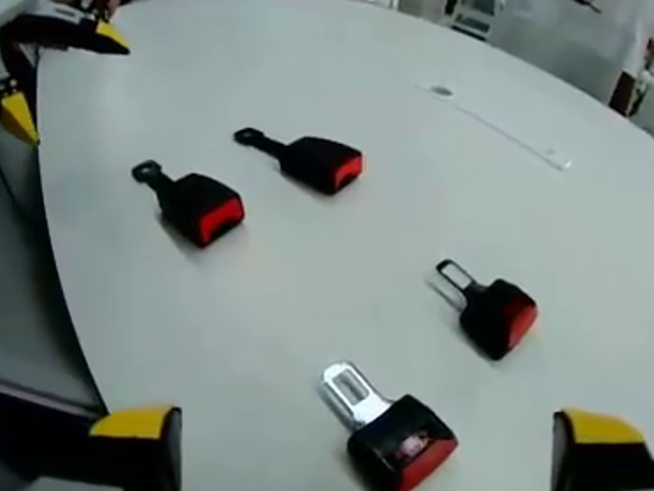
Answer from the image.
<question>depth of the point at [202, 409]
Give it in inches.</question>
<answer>~8.0 in.</answer>
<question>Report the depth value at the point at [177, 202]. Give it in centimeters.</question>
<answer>~28.5 cm.</answer>
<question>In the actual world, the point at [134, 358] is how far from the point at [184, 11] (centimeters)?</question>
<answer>~123.8 cm.</answer>
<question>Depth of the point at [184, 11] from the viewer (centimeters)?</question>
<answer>~101.7 cm.</answer>
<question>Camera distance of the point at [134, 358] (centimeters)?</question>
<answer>~21.9 cm.</answer>
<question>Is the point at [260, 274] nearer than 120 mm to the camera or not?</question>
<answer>No.</answer>
